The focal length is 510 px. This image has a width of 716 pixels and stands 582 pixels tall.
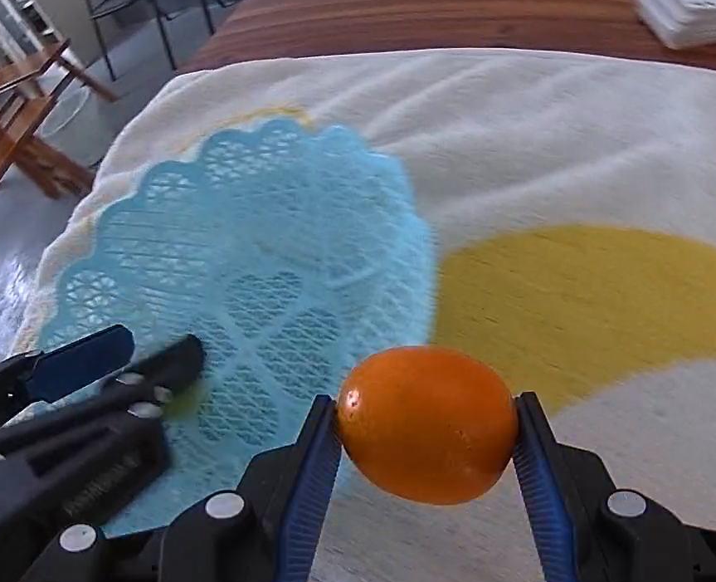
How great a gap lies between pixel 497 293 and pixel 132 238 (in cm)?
20.5

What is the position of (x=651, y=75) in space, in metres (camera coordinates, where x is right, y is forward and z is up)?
(0.179, 0.257, 0.134)

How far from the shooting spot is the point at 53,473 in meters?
0.10

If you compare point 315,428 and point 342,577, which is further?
point 342,577

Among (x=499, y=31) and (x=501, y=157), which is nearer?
(x=501, y=157)

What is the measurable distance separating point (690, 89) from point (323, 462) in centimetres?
29.5

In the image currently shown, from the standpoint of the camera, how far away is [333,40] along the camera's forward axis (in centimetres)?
39.2

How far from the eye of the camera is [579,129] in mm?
254

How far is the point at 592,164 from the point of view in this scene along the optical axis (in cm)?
23.6

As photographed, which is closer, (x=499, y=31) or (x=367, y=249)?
(x=367, y=249)

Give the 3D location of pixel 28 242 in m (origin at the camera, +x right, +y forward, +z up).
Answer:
(-1.476, 1.918, 0.196)

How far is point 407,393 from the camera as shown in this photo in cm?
10.2

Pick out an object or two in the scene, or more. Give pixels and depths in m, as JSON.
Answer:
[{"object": "blanket", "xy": [597, 145], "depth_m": 0.243}, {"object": "orange", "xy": [429, 436], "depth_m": 0.099}]

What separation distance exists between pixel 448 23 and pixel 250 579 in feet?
1.28

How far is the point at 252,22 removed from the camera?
46.8 centimetres

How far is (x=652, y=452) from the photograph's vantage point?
0.17 metres

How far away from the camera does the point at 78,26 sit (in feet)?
8.48

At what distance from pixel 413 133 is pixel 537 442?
0.23 m
